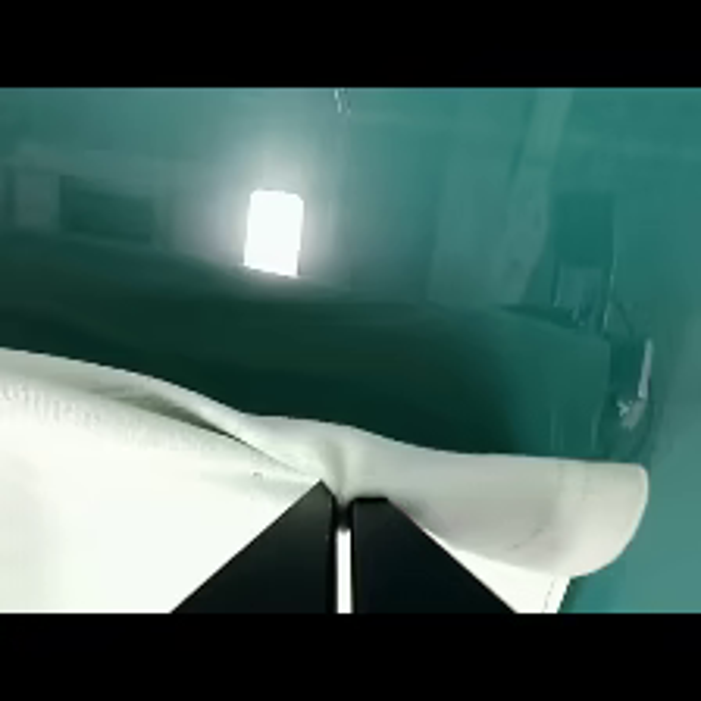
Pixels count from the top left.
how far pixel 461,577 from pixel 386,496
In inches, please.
The distance is about 1.5 inches.
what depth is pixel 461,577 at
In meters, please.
About 0.117 meters.
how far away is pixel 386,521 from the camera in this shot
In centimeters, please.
Estimated at 14.1 centimeters.
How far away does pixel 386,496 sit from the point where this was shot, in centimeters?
Its depth is about 15.5 centimeters.
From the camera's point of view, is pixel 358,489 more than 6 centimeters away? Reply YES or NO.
YES
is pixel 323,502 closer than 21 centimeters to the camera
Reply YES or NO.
YES
